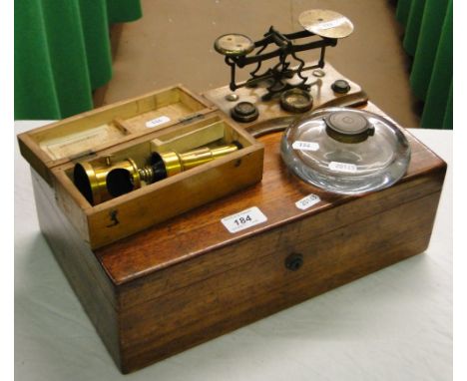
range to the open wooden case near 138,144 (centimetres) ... 99.8
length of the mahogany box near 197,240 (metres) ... 0.362
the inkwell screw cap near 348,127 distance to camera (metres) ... 1.015
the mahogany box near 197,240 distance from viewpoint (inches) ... 37.3
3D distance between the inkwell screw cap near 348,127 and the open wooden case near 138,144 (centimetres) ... 20.3
